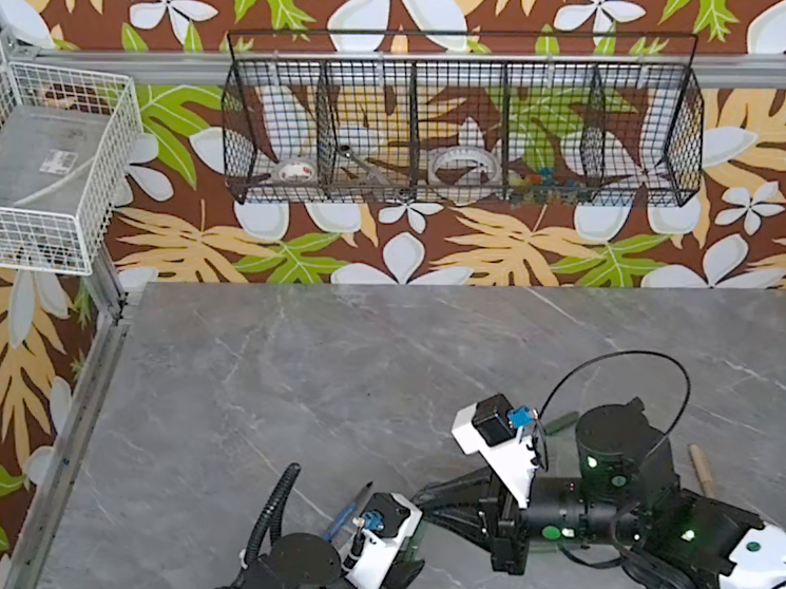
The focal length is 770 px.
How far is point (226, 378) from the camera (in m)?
1.136
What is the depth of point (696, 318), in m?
1.235
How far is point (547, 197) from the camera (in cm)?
95.2
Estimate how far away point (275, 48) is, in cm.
94.5
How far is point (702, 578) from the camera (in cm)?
57.0
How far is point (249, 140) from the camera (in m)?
1.012
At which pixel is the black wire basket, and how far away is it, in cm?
(362, 116), 101.5 cm
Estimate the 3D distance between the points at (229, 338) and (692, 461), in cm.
70.1
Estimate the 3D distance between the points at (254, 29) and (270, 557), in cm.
64.9
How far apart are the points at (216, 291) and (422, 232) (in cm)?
35.6
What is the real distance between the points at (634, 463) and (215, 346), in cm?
78.0
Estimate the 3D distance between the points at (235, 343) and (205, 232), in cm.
17.4
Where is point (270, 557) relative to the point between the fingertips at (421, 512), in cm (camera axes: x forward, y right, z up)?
-12.6, -11.1, -1.2
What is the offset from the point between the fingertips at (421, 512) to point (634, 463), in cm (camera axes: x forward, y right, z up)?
-13.9, 16.2, 6.1
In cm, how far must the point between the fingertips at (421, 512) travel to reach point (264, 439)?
42.2
